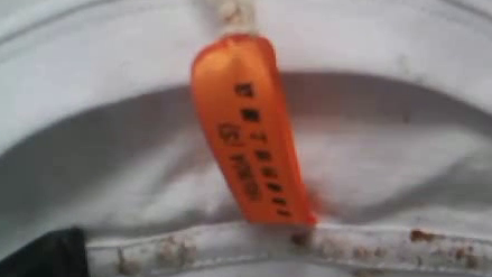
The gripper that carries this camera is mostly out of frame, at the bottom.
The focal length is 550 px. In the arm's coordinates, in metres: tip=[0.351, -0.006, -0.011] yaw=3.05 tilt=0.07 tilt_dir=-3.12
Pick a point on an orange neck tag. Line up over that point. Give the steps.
Orange neck tag: at (250, 131)
Where the gripper would land: (307, 256)
Error right in the picture: about -0.012 m
Error up in the picture: about 0.037 m
Picture right, in the arm's axes = (cos(yaw), sin(yaw)) = (cos(3.05), sin(3.05)) = (-0.996, 0.091)
Picture up, in the arm's axes = (-sin(yaw), cos(yaw)) = (-0.091, -0.996)
Move = error right * picture right + error up * picture up = -0.012 * (-0.996, 0.091) + 0.037 * (-0.091, -0.996) = (0.009, -0.038) m
Target = tip + move = (0.351, -0.006) + (0.009, -0.038) = (0.360, -0.044) m
Length of the move = sqrt(0.009^2 + (-0.038)^2) = 0.039 m
Already lined up (within 0.02 m)? 0.039 >= 0.02, so no
